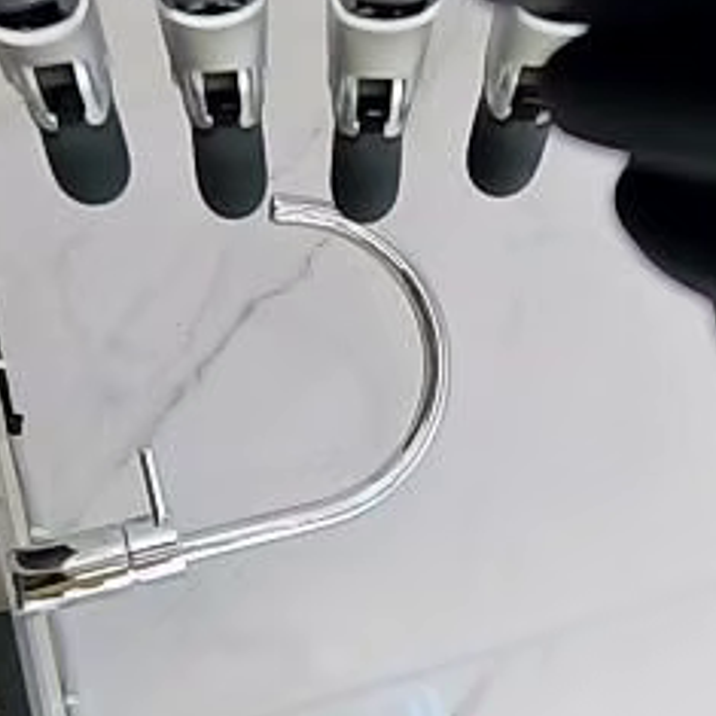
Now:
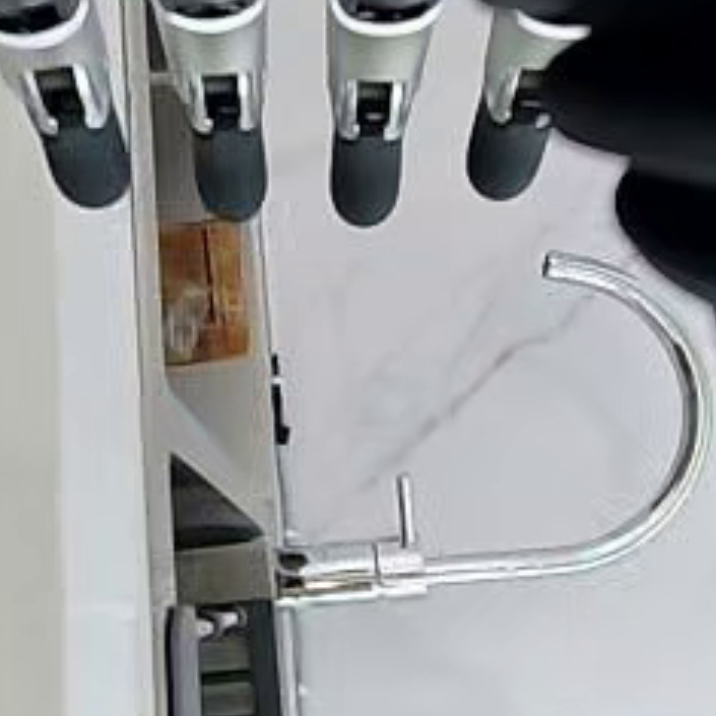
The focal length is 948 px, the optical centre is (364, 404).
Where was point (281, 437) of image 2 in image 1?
[13, 425]
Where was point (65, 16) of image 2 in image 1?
on the gripper
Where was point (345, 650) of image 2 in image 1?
[113, 645]
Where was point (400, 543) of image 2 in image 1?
[152, 522]
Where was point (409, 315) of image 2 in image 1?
[139, 277]
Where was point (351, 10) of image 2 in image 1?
on the gripper
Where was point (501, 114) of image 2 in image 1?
on the gripper
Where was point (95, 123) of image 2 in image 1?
on the gripper
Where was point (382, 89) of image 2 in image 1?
on the gripper
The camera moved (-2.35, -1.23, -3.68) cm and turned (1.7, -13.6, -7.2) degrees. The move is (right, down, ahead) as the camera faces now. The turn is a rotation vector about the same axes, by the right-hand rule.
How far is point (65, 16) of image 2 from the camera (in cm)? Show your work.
In image 1: it moves with the camera, so can't triangulate
Estimated depth ≈ 11.4 cm
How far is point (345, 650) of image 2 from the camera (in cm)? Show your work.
In image 1: (113, 645)
Lens distortion: small
Corrected for the turn = (113, 645) rotated by (-1.7, 13.6, 7.2) degrees = (313, 647)
Shift in x = 313 − 345 = -32 px
Pixels from centre = 313 − 364 = -51 px
Depth = (focal length × move right − pixels from centre × move ahead) ÷ shift = (948 × (-2.35) − (-51) × (-3.68)) ÷ (-32) = (-2227.8 − 187.68) ÷ (-32) = -2415.48 ÷ (-32) = 75.5 cm
